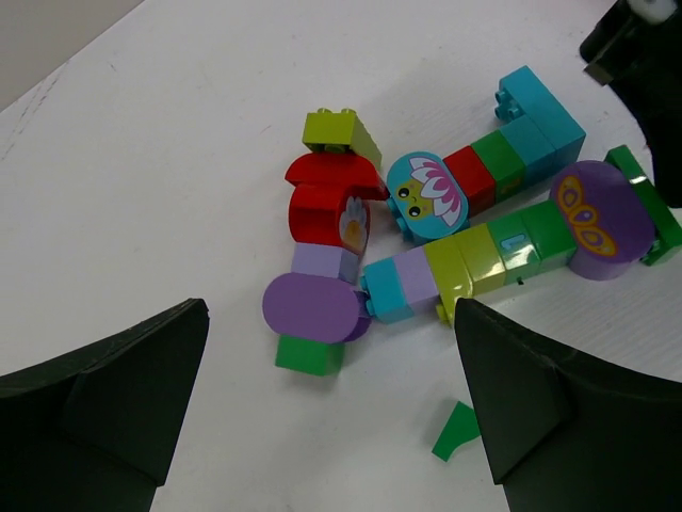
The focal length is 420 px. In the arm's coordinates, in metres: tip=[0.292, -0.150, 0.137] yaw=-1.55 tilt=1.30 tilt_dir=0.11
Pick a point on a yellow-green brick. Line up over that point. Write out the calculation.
Yellow-green brick: at (333, 132)
Spot straight below the gripper: (397, 361)
Gap right in the picture ≈ -0.016 m
Gap up in the picture ≈ 0.121 m
Picture right, in the arm's axes = (cos(yaw), sin(yaw)) = (cos(-1.55), sin(-1.55)) = (0.021, -1.000)
Picture up, in the arm's axes = (-sin(yaw), cos(yaw)) = (1.000, 0.021)
Move = gap right * picture right + gap up * picture up = -0.016 * (0.021, -1.000) + 0.121 * (1.000, 0.021) = (0.121, 0.019) m
Goal = tip + move = (0.292, -0.150) + (0.121, 0.019) = (0.413, -0.131) m
Length of the move = sqrt(0.121^2 + 0.019^2) = 0.122 m
Lined up before the move (within 0.02 m)? 0.122 >= 0.02, so no
